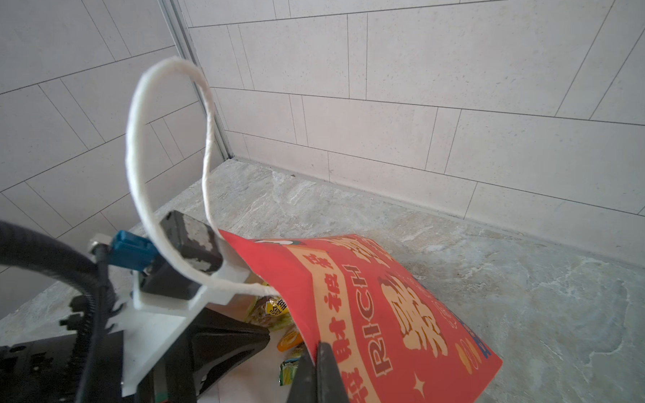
> Find the depth of the spot at pixel (572, 206).
Approximately 16.5 in.
> how far is the spot at pixel (178, 136) from the spot at pixel (457, 266) in real life
Approximately 31.1 in.
> Find the distance between the spot at pixel (457, 266) and the camera.
Approximately 16.7 in.
> Report the depth value at the spot at pixel (513, 119).
Approximately 15.7 in.
> As seen in the photo, which lies farther from the camera: the spot at pixel (143, 9) or the spot at pixel (547, 217)?
The spot at pixel (143, 9).
